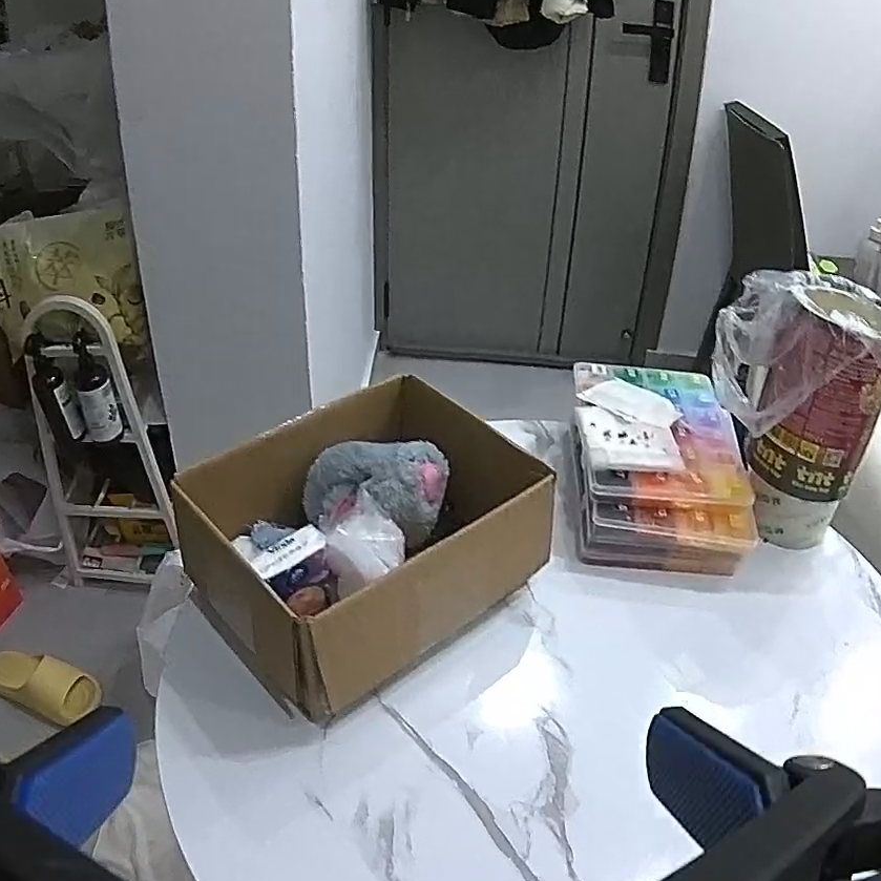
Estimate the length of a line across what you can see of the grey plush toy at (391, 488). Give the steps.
True span ≈ 9.4 cm
Opposite edges: (309, 468), (442, 501)
Span in the image = √((442 − 309)² + (501 − 468)²) = 137 px
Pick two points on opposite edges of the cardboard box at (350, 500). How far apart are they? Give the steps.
True span ≈ 18.5 cm
Opposite edges: (294, 420), (447, 639)
Span in the image = √((447 − 294)² + (639 − 420)²) = 267 px
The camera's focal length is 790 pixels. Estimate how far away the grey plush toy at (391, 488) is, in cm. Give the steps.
Depth = focal length × true span ÷ span in the image = 790 × 9.4 ÷ 137 = 54.2 cm
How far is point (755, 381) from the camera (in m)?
0.534
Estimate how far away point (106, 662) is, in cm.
136.1
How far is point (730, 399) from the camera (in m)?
0.547
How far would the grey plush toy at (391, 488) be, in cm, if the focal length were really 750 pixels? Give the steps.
Depth = focal length × true span ÷ span in the image = 750 × 9.4 ÷ 137 = 51.5 cm
